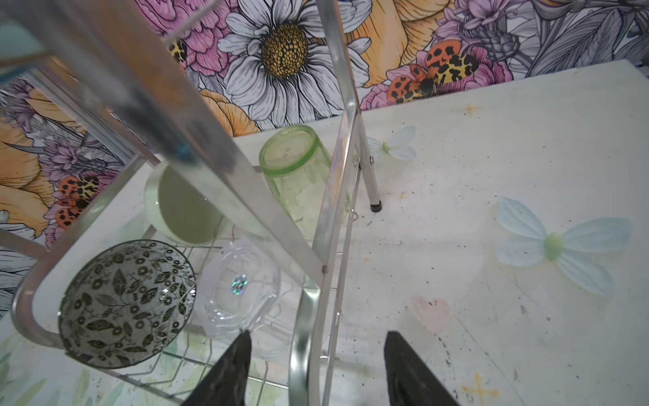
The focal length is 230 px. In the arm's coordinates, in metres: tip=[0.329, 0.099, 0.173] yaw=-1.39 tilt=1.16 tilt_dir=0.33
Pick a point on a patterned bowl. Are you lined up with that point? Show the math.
Patterned bowl: at (127, 303)
Where the gripper would land if lowered vertically: (373, 379)
Error right in the image ≈ -0.259 m
Error up in the image ≈ 0.071 m
Image right, in the arm's axes = (cos(yaw), sin(yaw)) = (cos(-1.39), sin(-1.39)) = (0.180, -0.984)
Image up, in the arm's axes = (-sin(yaw), cos(yaw)) = (0.984, 0.180)
Move = error right × image right + error up × image up = -0.259 × (0.180, -0.984) + 0.071 × (0.984, 0.180) = (0.023, 0.268) m
New position = tip + move = (0.329, 0.099) + (0.023, 0.268) = (0.352, 0.367) m
Distance to move = √(0.023² + 0.268²) = 0.269 m
Lined up (within 0.02 m)? 0.269 ≥ 0.02, so no
